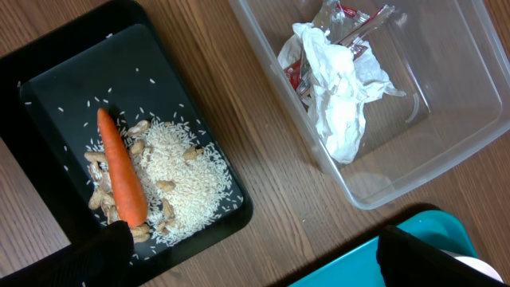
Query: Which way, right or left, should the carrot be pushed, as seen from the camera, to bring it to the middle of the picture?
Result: right
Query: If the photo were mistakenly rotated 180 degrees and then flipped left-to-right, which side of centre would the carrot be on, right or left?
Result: left
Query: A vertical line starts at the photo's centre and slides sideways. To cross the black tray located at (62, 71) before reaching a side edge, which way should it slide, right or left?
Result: left
